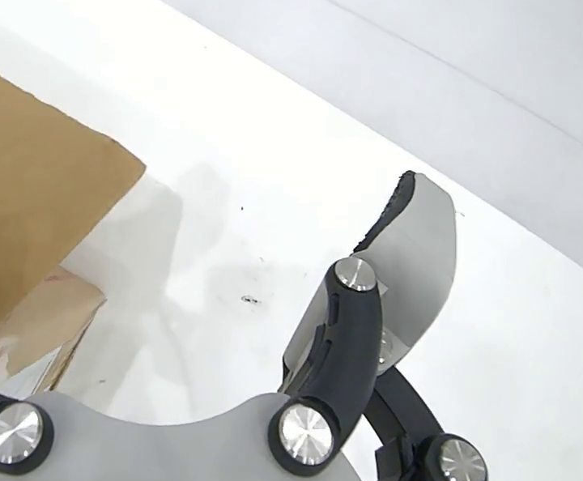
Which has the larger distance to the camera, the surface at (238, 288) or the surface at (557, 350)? the surface at (557, 350)
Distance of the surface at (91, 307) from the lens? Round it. roughly 23 centimeters
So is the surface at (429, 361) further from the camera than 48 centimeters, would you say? no
